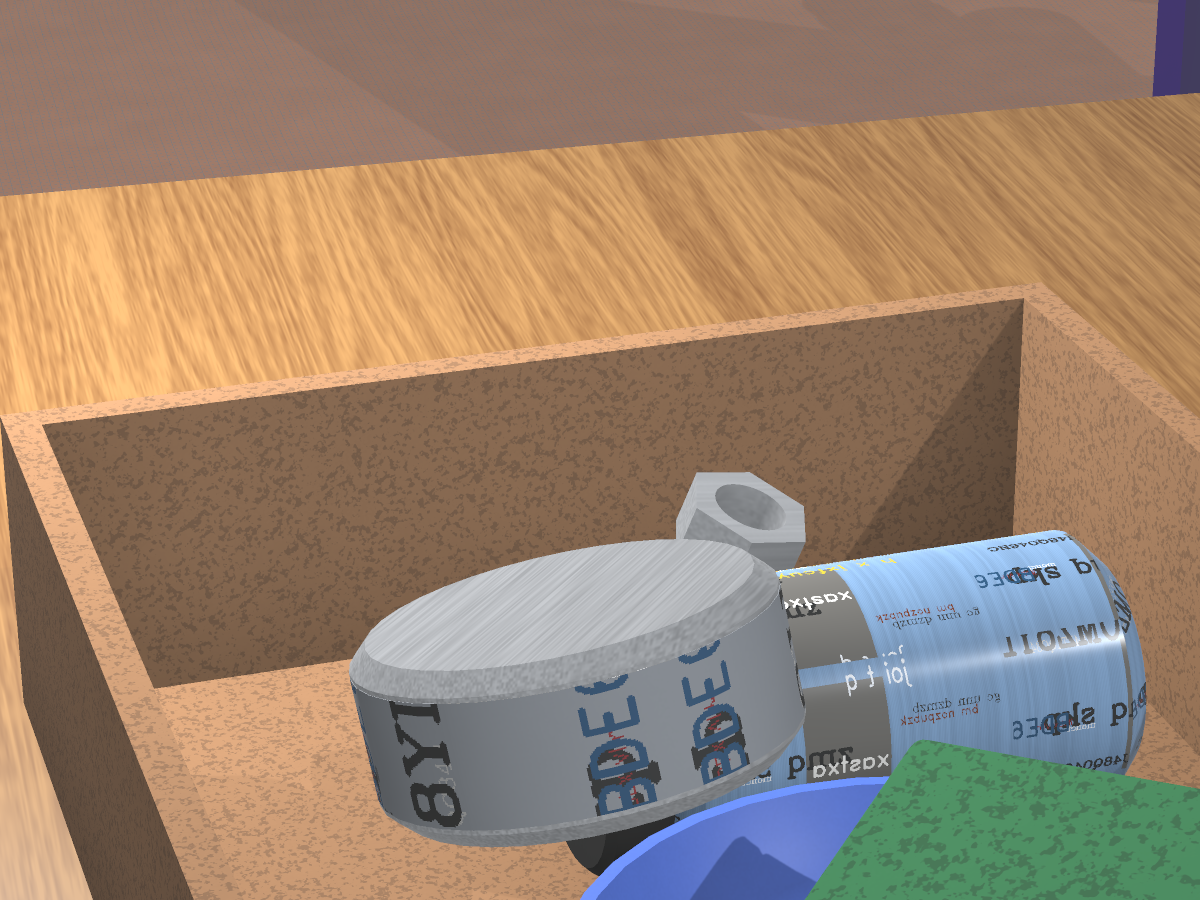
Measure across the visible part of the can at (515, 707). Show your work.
True span ≈ 8.3 cm
Endpoints: (364, 741), (792, 646)
Span in the image = √((792 − 364)² + (741 − 646)²) = 438 px
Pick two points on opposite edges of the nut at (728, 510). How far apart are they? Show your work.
True span ≈ 2.7 cm
Endpoints: (686, 497), (804, 535)
Span in the image = √((804 − 686)² + (535 − 497)²) = 124 px
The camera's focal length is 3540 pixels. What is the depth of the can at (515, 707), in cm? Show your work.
Depth = focal length × true span / span in the image = 3540 × 8.3 / 438 = 67.1 cm
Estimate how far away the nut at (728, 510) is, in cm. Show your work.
Depth = focal length × true span / span in the image = 3540 × 2.7 / 124 = 77.1 cm
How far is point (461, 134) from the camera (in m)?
3.190
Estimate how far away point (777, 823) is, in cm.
73.3
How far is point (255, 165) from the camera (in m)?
3.119
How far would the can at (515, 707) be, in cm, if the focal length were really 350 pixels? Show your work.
Depth = focal length × true span / span in the image = 350 × 8.3 / 438 = 6.6 cm
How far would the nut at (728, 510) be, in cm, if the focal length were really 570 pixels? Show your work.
Depth = focal length × true span / span in the image = 570 × 2.7 / 124 = 12.4 cm
